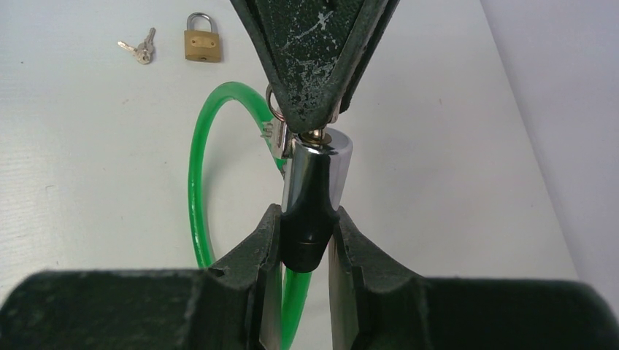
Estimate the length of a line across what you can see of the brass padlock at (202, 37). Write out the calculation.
Real span ≈ 3.5 cm
Edges: (185, 37), (218, 37)
Span in the image = 218 − 185 = 33 px
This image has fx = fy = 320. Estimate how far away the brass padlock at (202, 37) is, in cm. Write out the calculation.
Distance from the camera = focal length × real span / span in the image = 320 × 3.5 / 33 = 33.9 cm
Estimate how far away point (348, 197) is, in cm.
37.8
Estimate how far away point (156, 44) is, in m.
0.334
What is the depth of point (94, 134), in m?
0.293
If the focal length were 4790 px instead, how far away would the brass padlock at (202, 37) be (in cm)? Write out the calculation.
Distance from the camera = focal length × real span / span in the image = 4790 × 3.5 / 33 = 508.0 cm
